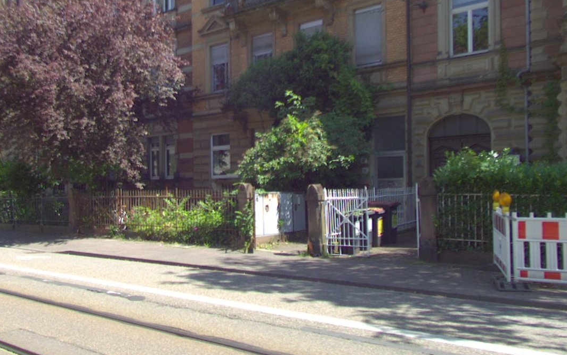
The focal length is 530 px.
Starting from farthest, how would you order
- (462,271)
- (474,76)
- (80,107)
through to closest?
(474,76)
(80,107)
(462,271)

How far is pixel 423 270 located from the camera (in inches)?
377

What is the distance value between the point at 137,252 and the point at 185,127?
10.8 m

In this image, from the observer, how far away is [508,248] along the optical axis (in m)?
8.78

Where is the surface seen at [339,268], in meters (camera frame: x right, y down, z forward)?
(1.00, 1.64, 10.03)

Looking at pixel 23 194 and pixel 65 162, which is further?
pixel 23 194

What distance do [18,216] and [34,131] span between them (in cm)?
657

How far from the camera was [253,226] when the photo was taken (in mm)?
13005

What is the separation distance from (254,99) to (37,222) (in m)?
9.16

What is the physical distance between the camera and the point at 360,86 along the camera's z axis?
16.8 meters

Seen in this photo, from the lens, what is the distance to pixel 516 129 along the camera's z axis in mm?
15704

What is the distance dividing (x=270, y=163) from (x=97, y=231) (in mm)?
6200

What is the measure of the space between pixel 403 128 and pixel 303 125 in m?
4.18

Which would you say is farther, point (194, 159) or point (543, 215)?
point (194, 159)

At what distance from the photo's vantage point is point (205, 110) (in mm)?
22030

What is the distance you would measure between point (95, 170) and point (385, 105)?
973cm

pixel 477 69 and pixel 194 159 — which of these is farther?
pixel 194 159

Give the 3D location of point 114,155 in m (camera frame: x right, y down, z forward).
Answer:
(-5.35, -0.69, 16.30)

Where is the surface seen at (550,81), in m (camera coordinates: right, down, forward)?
(6.85, -2.42, 15.01)

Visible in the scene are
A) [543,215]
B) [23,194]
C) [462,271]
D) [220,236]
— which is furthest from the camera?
[23,194]

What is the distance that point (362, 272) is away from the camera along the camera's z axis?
31.1 ft

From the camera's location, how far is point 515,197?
33.3 feet

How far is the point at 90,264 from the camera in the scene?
36.1ft
